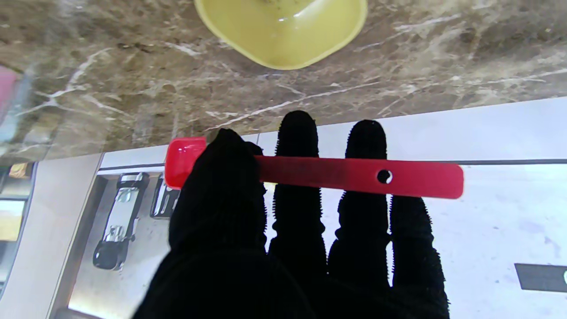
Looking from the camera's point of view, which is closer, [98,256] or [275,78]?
[275,78]

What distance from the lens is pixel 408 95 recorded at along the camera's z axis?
0.30 meters

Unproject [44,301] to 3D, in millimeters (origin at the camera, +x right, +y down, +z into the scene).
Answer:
(-599, 341, 584)

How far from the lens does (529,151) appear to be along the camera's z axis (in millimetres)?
388

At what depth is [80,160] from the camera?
28.31 inches

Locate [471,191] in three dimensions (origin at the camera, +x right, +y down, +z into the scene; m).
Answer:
(0.305, 0.046, 0.397)

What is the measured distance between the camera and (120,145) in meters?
0.51

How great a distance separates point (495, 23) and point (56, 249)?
966 mm

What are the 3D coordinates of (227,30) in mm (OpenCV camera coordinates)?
(-42, -95, 172)

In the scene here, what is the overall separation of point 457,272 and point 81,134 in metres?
0.68

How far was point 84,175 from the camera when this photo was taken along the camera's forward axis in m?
0.70

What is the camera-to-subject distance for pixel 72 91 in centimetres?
31.0

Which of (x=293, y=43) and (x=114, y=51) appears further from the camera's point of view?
(x=114, y=51)

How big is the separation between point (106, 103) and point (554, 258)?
670mm

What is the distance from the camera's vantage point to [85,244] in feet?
1.98

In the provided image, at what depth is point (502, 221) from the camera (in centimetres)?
36.8

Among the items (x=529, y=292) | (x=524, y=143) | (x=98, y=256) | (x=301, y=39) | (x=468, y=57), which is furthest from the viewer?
(x=98, y=256)

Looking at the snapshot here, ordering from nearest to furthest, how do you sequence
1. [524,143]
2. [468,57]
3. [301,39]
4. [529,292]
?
[301,39] → [468,57] → [529,292] → [524,143]

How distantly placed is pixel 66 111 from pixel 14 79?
0.08 m

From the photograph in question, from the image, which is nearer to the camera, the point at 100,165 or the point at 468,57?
the point at 468,57

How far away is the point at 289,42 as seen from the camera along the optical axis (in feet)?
0.63

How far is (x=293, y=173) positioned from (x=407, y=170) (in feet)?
0.14

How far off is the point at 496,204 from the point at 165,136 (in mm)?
580
